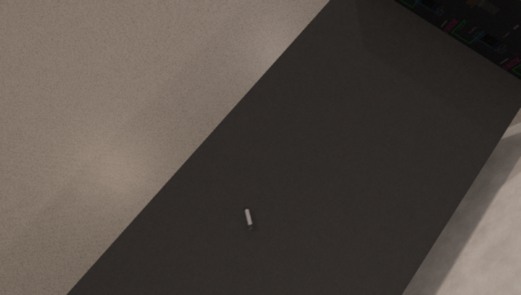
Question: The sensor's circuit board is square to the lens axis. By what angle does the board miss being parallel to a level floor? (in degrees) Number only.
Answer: 15

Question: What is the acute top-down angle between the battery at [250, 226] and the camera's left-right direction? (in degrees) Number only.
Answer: 76

